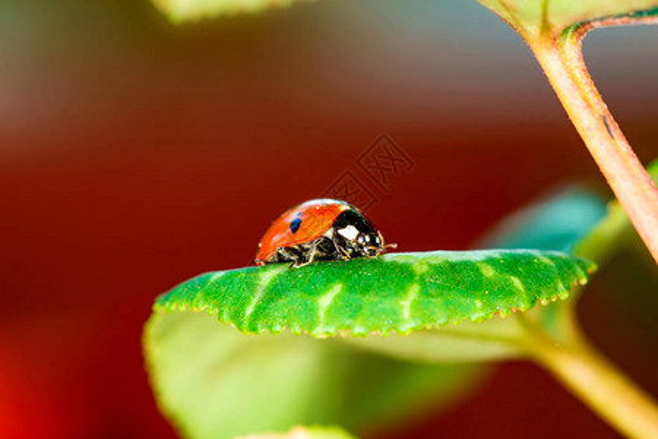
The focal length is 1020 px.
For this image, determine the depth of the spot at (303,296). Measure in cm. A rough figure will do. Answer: About 5 cm.
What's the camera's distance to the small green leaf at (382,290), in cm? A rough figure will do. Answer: About 5 cm.
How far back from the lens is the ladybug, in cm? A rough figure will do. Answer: About 6 cm.
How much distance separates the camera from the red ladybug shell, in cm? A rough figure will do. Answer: About 6 cm.
